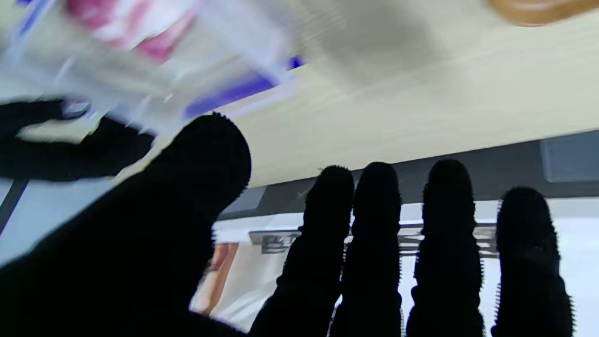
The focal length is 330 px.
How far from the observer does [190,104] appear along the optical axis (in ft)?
1.26

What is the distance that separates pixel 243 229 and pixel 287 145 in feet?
0.88

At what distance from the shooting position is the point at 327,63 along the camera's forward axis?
12.38 inches

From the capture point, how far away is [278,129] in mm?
471

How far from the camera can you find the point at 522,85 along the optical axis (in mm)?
287

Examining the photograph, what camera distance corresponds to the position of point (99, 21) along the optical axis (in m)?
0.31

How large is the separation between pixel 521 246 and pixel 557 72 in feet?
0.79

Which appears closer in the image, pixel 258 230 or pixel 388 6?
pixel 388 6

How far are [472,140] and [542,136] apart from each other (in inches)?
3.06

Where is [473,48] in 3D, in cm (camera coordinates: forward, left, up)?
(25.8, -14.4, 10.0)

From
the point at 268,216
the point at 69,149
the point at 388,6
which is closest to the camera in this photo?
the point at 388,6

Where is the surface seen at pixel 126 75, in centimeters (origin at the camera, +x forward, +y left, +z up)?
(36.2, 17.9, 9.7)

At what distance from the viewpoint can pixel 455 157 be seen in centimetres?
46.7

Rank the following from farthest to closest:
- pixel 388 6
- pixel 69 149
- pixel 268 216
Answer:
pixel 268 216 > pixel 69 149 > pixel 388 6

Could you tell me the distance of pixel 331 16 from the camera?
25.9cm

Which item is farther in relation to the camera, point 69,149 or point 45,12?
point 69,149

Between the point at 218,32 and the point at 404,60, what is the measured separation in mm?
173

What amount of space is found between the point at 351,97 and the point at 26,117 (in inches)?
11.66

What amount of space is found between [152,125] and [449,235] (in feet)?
1.08

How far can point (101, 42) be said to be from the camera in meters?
0.33

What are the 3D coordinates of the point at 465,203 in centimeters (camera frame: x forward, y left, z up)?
(11.3, -6.0, -1.3)

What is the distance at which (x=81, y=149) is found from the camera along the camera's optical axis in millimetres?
338

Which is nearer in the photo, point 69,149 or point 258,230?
point 69,149
